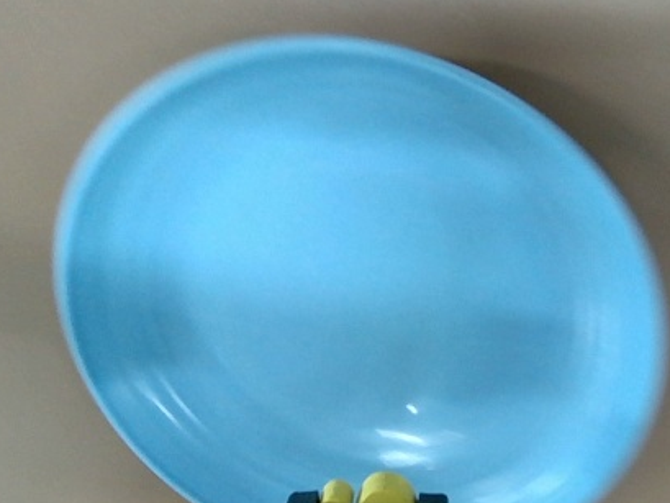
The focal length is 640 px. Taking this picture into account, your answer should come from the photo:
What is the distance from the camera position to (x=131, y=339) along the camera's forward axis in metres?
0.234

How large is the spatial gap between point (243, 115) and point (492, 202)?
0.260 feet

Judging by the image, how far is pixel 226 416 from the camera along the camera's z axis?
24.9 centimetres

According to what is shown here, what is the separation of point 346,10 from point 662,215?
11.2cm

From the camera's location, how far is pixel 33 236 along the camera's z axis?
0.804ft

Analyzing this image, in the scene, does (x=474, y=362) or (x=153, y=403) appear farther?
(x=153, y=403)

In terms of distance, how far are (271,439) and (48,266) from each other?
0.106m

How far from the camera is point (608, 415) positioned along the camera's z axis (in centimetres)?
19.8

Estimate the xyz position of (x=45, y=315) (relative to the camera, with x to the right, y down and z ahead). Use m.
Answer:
(-0.112, 0.025, 0.260)

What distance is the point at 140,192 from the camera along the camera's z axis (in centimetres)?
21.0

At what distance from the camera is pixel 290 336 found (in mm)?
229

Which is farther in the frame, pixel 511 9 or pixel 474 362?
pixel 474 362

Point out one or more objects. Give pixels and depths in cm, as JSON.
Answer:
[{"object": "blue plate", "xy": [285, 248], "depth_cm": 21.5}]

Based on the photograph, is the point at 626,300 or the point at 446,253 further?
the point at 446,253

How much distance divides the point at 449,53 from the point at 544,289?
78 mm

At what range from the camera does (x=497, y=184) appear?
18.7 cm

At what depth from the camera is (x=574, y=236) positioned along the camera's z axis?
0.183m

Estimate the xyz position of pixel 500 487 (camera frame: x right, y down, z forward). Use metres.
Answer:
(0.061, 0.087, 0.225)
